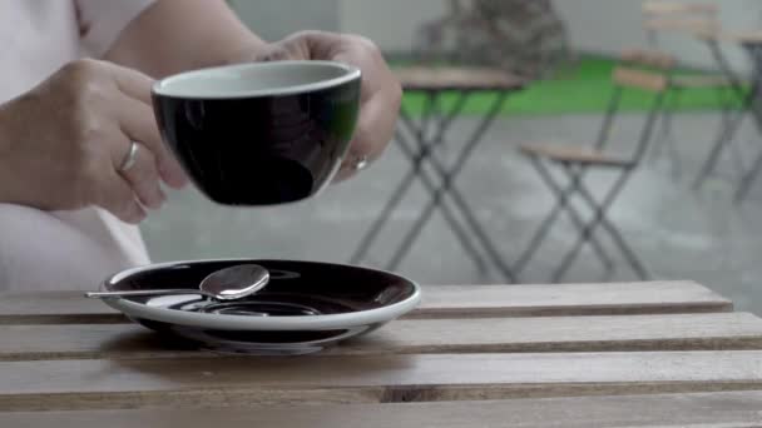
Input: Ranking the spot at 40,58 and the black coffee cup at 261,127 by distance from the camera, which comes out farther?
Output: the spot at 40,58
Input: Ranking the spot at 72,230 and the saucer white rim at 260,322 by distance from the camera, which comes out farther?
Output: the spot at 72,230
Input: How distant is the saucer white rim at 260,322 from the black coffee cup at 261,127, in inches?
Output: 3.6 inches
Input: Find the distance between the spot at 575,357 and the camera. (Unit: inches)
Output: 35.8 inches
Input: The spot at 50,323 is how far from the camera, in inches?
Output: 38.3 inches
